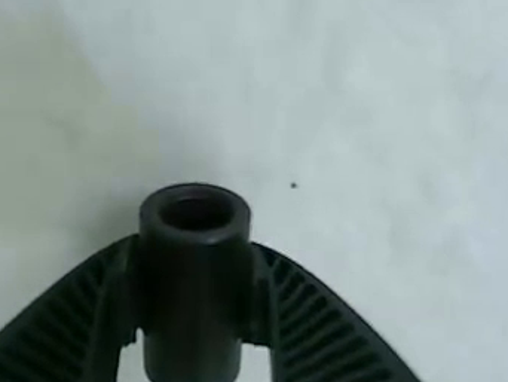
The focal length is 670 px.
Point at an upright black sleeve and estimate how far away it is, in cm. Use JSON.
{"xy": [195, 296], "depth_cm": 12.0}
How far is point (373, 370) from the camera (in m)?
0.097
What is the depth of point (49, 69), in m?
0.133
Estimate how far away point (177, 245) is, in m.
0.115
